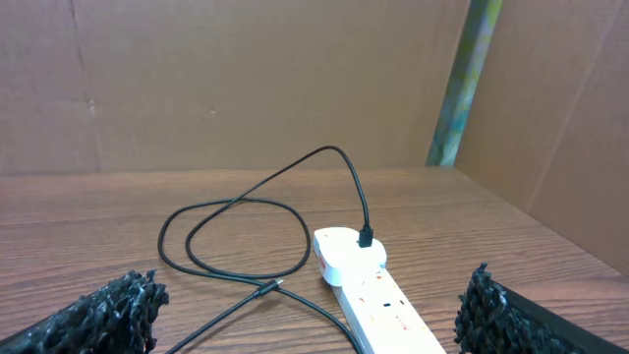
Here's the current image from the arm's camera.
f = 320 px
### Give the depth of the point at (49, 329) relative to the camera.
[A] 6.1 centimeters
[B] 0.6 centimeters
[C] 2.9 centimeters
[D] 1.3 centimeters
[A] 6.1 centimeters

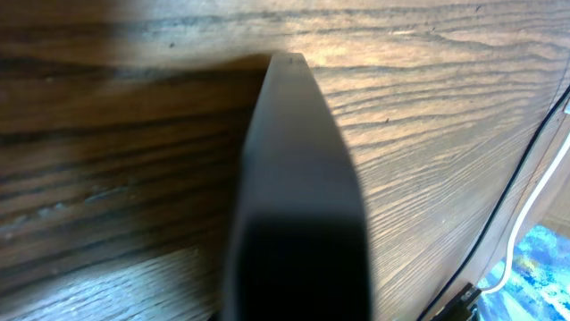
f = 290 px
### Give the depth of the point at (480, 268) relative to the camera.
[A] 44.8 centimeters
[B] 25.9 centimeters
[A] 44.8 centimeters

